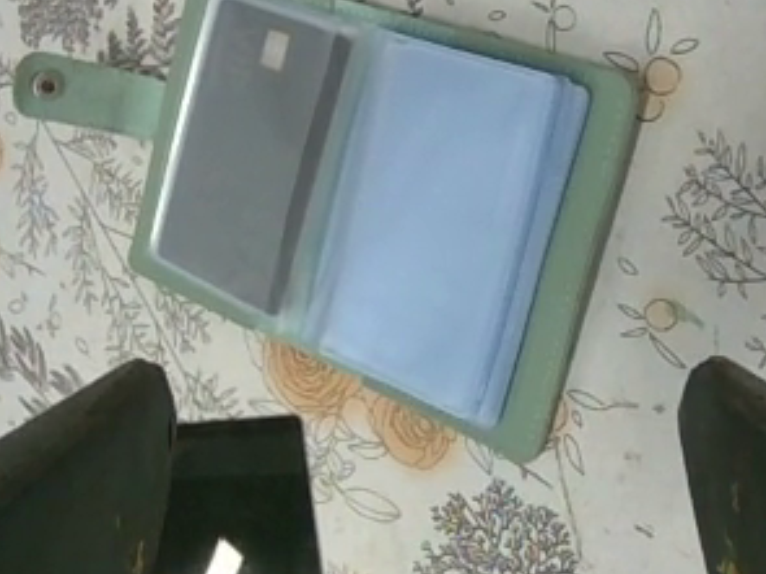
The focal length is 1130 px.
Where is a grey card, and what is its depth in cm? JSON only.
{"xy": [271, 53], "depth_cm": 33.5}
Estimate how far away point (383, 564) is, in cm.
32.9
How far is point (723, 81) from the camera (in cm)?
26.8
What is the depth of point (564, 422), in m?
0.294
